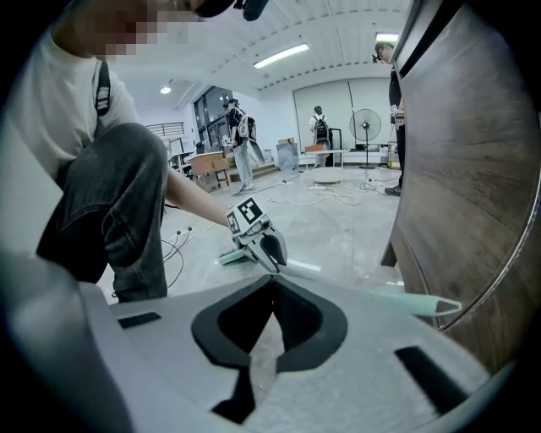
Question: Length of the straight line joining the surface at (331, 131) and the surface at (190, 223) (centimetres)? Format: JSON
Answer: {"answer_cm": 375.0}

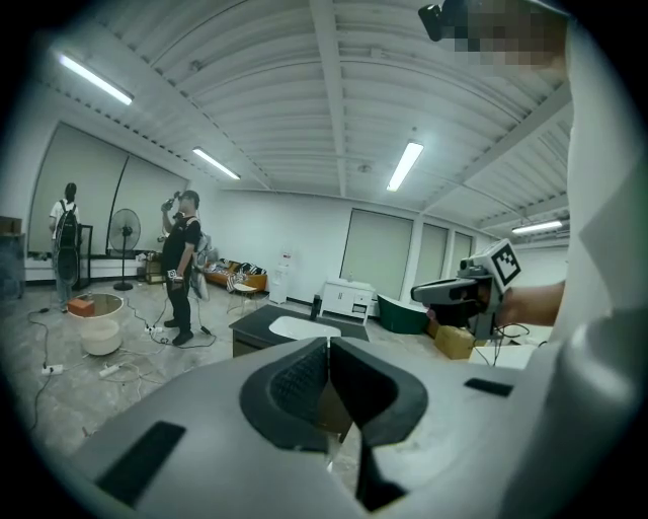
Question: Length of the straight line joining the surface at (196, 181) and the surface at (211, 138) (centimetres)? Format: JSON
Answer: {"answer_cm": 213.8}

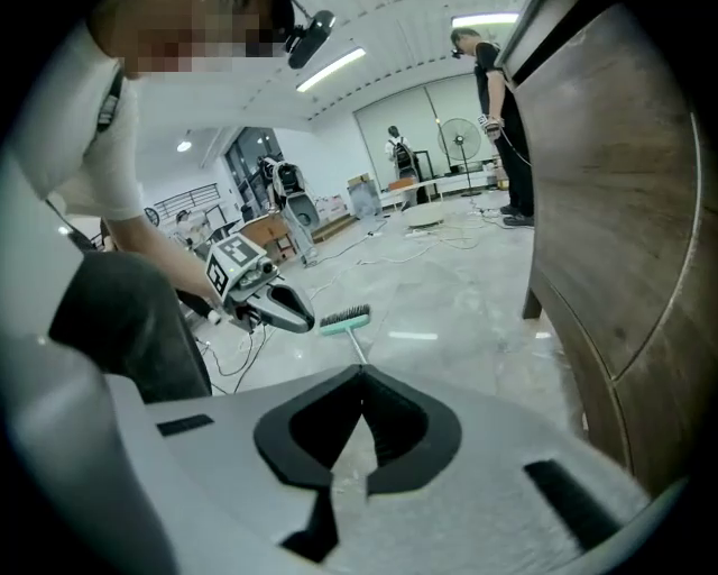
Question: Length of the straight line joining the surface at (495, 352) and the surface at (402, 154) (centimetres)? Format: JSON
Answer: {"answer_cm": 348.7}

